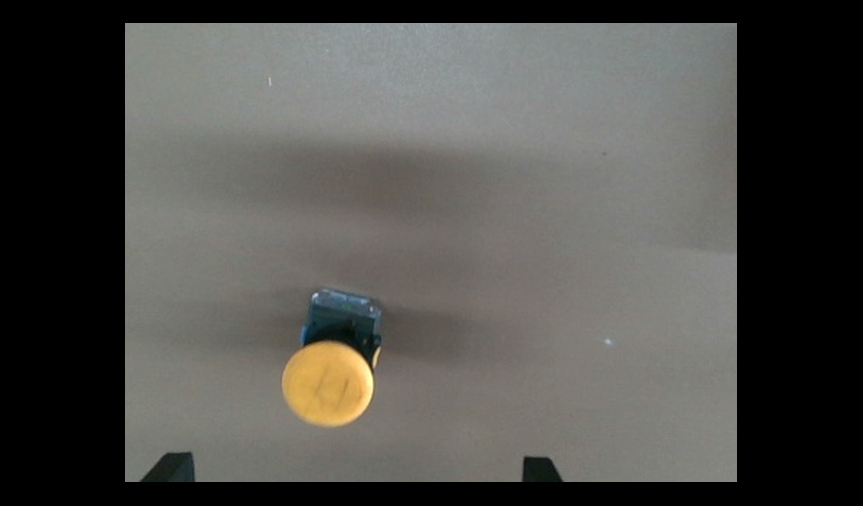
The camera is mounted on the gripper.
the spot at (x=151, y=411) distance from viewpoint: 12 in
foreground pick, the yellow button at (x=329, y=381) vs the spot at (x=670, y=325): the yellow button at (x=329, y=381)
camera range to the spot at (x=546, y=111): 11 in
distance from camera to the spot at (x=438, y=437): 13 in
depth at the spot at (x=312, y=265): 12 in
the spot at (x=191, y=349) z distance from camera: 12 in
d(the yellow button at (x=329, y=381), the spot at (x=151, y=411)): 6 in
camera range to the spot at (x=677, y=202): 12 in
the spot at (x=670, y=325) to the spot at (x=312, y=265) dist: 8 in
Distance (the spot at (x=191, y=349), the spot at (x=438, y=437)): 6 in
